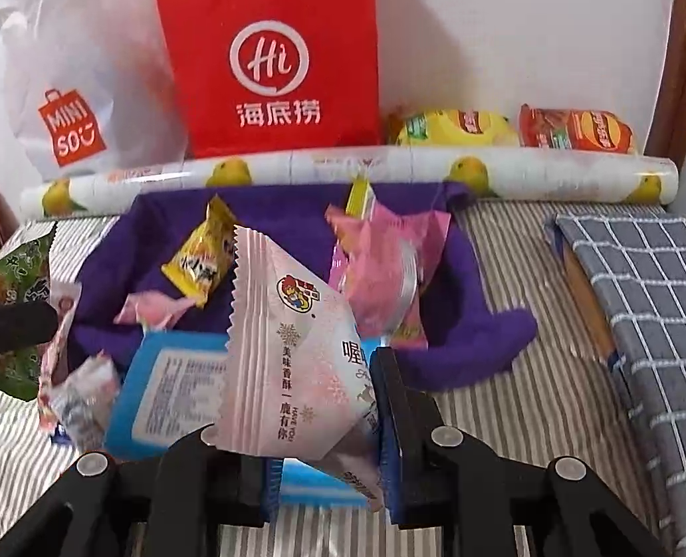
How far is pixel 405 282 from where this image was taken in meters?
0.245

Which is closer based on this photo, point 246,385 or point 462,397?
point 246,385

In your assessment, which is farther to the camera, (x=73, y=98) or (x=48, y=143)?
(x=48, y=143)

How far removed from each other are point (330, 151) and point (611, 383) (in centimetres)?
34.1

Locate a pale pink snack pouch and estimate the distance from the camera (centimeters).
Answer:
(296,353), 8.8 centimeters

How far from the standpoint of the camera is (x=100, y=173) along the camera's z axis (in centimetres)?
43.0

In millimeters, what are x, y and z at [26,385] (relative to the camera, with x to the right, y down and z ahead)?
(-138, 50, 136)

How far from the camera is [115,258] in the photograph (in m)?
0.346

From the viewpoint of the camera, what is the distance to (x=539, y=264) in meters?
0.360

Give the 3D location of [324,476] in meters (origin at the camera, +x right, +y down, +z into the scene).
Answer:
(-0.008, 0.096, 0.182)

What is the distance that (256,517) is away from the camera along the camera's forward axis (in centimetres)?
6.7

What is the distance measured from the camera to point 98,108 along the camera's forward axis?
382 millimetres

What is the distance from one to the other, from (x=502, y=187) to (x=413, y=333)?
23.5 cm

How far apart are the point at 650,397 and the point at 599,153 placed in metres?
0.308

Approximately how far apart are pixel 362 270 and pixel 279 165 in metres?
0.207

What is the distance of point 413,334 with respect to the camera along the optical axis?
0.257 m

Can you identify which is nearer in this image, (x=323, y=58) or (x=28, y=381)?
(x=28, y=381)

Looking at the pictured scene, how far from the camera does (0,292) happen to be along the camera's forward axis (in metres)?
0.130
